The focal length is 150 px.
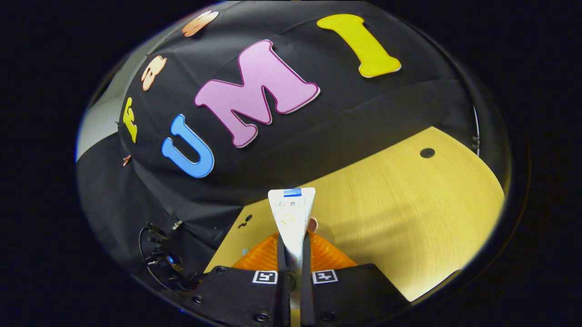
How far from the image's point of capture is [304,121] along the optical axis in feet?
1.419

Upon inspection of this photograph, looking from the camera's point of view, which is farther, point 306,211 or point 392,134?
point 392,134

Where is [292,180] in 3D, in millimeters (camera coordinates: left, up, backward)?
(-4, -62, -630)

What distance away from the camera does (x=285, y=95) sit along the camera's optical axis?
1.249 ft

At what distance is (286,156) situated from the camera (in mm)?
534

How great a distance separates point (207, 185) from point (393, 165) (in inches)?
32.63

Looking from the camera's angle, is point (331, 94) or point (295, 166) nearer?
point (331, 94)

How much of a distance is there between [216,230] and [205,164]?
59.9cm

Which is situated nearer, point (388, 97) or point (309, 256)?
point (309, 256)

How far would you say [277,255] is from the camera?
9.3 centimetres

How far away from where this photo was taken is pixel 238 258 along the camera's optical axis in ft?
1.494

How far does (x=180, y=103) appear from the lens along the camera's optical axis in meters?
0.398

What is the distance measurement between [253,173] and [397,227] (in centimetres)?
56.0

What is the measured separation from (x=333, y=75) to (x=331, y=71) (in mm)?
17

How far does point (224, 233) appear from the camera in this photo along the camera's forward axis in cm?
86.5

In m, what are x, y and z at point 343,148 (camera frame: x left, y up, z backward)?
(-0.182, 0.075, -0.489)

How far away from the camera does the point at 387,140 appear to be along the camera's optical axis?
43.5 cm
